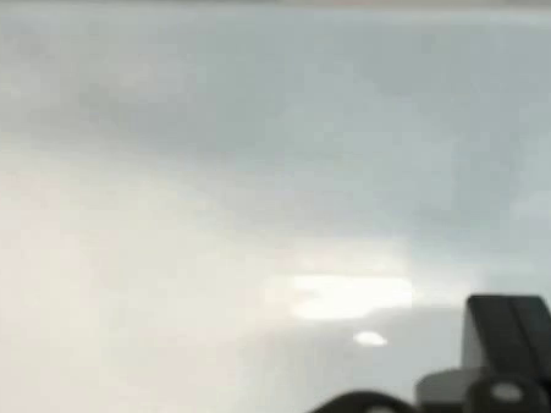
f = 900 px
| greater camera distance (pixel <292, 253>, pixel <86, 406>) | pixel <86, 406> |
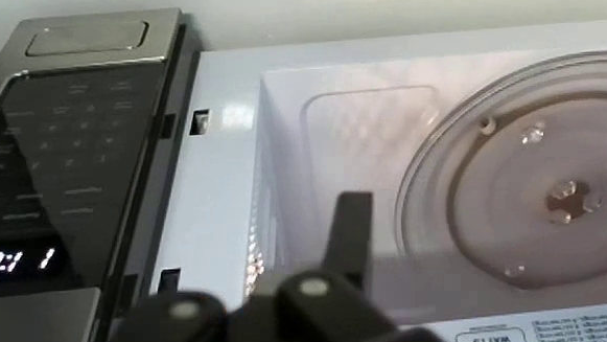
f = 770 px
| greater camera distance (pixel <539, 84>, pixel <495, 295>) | pixel <495, 295> |
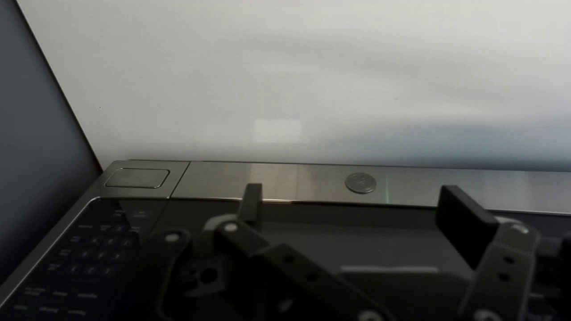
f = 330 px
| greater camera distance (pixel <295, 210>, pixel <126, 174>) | pixel <126, 174> |
